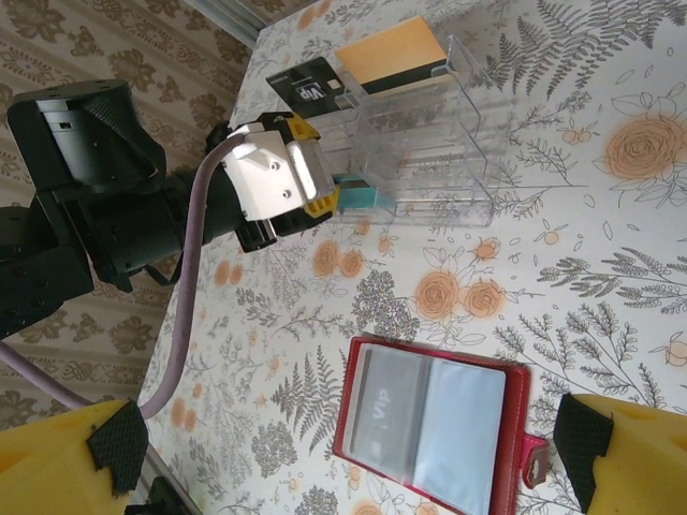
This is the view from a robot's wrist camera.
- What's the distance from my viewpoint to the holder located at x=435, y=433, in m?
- ~0.300 meters.
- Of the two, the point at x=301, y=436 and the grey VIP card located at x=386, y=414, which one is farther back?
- The point at x=301, y=436.
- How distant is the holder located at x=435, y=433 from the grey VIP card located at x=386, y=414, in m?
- ~0.045 meters.
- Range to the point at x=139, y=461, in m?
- ~0.091 meters.
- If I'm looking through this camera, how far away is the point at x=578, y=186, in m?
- ~0.288 meters.
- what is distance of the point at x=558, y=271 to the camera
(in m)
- ~0.282 meters.
